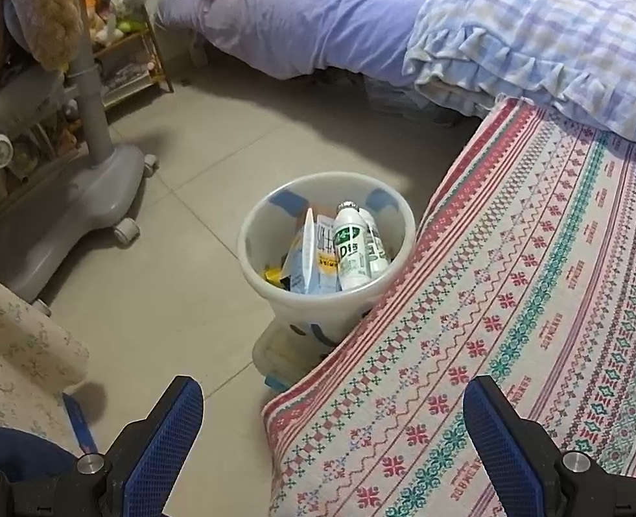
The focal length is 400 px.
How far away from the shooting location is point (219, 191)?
1000 mm

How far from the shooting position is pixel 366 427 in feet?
0.879

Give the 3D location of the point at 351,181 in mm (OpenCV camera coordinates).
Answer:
(39, -91, 468)

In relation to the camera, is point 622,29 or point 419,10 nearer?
point 622,29

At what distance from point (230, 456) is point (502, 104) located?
0.686 meters

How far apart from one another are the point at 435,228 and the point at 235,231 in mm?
589

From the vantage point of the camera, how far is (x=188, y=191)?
3.352ft

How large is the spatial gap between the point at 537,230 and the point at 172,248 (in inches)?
30.20

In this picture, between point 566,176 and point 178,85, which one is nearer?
point 566,176

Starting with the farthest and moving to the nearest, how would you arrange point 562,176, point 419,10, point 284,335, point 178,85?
point 178,85 → point 419,10 → point 284,335 → point 562,176

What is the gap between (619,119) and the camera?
0.397 meters

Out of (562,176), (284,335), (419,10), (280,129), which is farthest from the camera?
(280,129)

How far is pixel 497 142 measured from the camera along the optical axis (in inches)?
18.35

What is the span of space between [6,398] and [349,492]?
0.488 meters

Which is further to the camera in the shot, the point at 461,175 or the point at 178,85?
the point at 178,85

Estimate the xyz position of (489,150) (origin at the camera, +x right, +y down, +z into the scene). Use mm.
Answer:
(215, -139, 458)

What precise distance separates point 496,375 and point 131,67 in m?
1.746

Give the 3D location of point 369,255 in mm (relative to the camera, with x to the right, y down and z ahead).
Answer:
(54, -3, 416)

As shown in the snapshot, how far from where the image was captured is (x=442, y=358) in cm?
29.3

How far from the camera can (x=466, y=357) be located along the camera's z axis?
0.290 meters

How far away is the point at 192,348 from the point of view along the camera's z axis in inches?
27.71

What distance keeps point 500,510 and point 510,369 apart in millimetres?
111

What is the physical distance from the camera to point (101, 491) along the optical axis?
6.6cm
